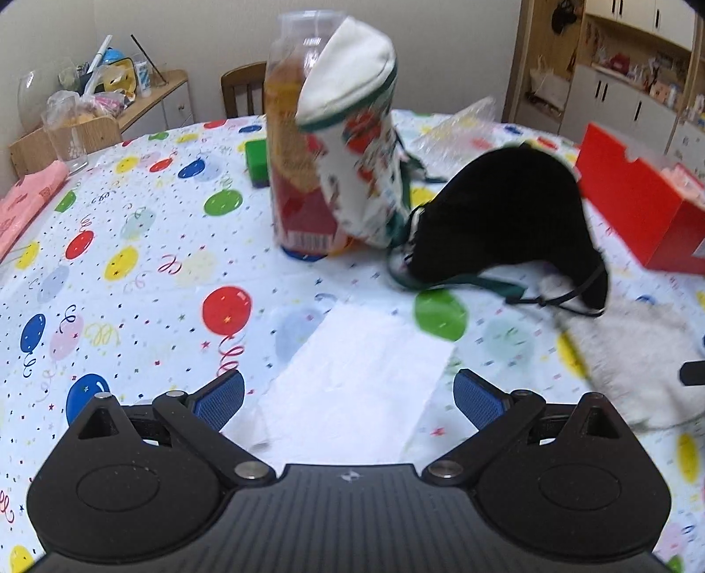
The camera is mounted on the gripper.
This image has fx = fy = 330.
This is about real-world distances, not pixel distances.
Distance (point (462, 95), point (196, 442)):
1451 mm
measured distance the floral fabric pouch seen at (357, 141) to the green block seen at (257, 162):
195 mm
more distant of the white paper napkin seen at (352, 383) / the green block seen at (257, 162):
the green block
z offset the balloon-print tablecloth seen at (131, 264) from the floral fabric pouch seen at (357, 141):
89 mm
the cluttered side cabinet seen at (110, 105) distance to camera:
523 mm
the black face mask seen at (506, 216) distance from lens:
218 mm
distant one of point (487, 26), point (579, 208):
point (487, 26)
